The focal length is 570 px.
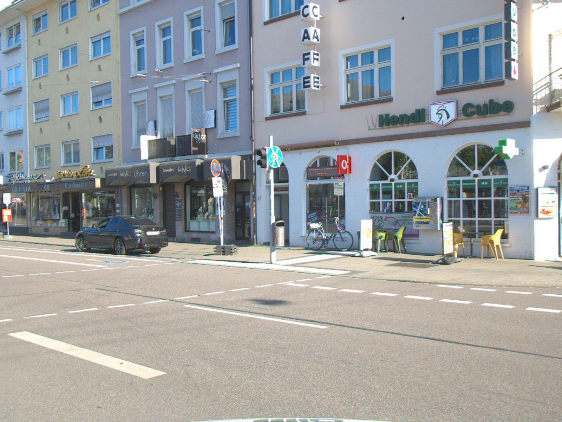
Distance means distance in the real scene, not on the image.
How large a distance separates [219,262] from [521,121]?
9776mm

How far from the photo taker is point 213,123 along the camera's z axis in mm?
25809

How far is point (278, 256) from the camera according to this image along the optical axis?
17580 mm

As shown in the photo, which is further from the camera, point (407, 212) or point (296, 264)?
point (407, 212)

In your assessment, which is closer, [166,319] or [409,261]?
[166,319]

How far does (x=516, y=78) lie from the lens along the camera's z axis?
667 inches

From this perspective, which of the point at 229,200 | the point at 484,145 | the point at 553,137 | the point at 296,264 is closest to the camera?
the point at 296,264

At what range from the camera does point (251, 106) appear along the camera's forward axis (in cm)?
2426

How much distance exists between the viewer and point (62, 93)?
34929 millimetres

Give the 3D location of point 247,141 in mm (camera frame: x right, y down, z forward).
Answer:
(-1479, -2876, 24642)

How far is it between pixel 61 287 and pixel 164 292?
2136 millimetres

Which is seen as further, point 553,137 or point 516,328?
point 553,137

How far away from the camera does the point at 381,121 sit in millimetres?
20008

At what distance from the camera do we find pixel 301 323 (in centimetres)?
759

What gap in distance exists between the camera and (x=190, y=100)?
2720cm

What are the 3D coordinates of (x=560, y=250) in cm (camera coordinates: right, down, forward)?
(828, 112, 1701)

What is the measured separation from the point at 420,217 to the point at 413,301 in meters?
9.92

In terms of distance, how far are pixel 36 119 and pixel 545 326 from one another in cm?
3658

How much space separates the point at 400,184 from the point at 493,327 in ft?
42.6

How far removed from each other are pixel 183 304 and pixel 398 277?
5.44 m

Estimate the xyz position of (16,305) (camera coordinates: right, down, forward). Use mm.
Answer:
(-4201, 1422, 8920)

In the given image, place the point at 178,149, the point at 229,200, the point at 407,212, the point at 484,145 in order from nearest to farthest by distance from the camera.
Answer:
1. the point at 407,212
2. the point at 484,145
3. the point at 229,200
4. the point at 178,149

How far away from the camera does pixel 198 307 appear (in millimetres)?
8911
